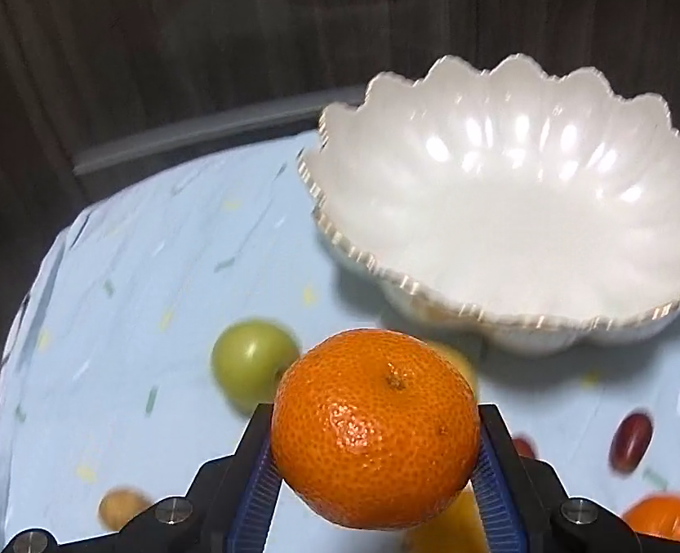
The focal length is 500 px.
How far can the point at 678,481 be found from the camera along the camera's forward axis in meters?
0.195

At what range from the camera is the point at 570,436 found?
0.746 ft

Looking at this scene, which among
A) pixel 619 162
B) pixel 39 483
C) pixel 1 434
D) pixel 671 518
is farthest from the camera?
pixel 619 162

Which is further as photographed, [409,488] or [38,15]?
[38,15]

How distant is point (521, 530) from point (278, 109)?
0.638m

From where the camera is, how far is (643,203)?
0.319 m

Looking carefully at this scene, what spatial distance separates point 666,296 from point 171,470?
291mm

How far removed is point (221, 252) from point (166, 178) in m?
0.132

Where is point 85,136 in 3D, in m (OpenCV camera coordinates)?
(-0.358, -0.195, 0.621)

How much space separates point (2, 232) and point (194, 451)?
26.90 inches

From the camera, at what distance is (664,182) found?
1.013 feet

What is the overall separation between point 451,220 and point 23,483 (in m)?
0.329

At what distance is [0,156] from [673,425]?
2.716 ft

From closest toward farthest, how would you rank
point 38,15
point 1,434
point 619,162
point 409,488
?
point 409,488 < point 1,434 < point 619,162 < point 38,15

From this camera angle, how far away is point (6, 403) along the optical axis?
0.898ft

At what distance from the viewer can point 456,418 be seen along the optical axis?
0.096 metres

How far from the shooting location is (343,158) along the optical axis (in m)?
0.341

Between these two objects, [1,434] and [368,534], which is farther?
[1,434]

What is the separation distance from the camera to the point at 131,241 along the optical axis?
1.243ft

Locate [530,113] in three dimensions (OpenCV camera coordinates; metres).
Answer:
(0.157, -0.138, 0.384)

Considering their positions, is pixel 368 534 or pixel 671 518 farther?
pixel 368 534

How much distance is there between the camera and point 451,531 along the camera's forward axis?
17.6cm

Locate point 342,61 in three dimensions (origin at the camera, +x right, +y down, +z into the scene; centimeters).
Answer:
(0.0, -27.6, 60.6)
